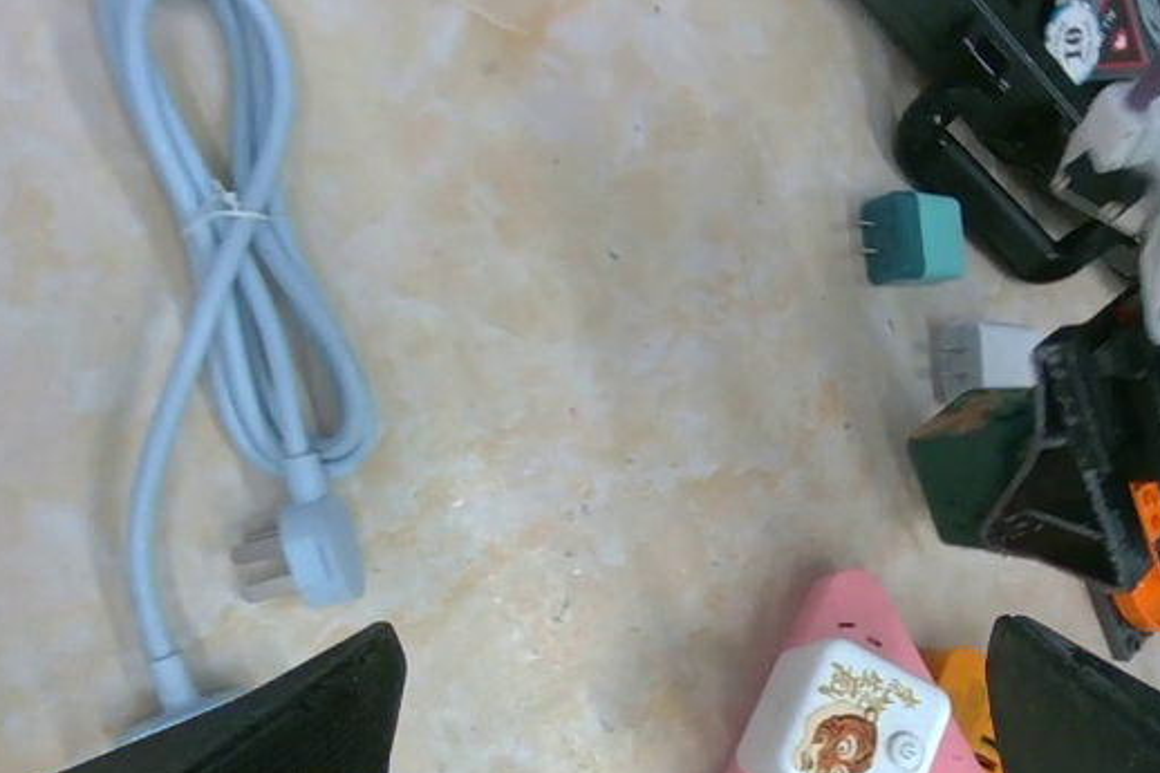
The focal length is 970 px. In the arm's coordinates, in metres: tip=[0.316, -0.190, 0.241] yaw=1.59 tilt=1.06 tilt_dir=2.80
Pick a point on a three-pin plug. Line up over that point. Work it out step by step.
Three-pin plug: pixel (296, 550)
Spot straight below the gripper: (356, 619)
Error right in the picture ≈ -0.027 m
Error up in the picture ≈ 0.023 m
Picture right, in the arm's axes = (cos(yaw), sin(yaw)) = (cos(1.59), sin(1.59)) = (-0.019, 1.000)
Picture up, in the arm's axes = (-sin(yaw), cos(yaw)) = (-1.000, -0.019)
Move = error right * picture right + error up * picture up = -0.027 * (-0.019, 1.000) + 0.023 * (-1.000, -0.019) = (-0.022, -0.027) m
Target = tip + move = (0.316, -0.190) + (-0.022, -0.027) = (0.294, -0.217) m
Length of the move = sqrt((-0.022)^2 + (-0.027)^2) = 0.035 m
Lined up to begin with (within 0.02 m)? 0.035 >= 0.02, so no
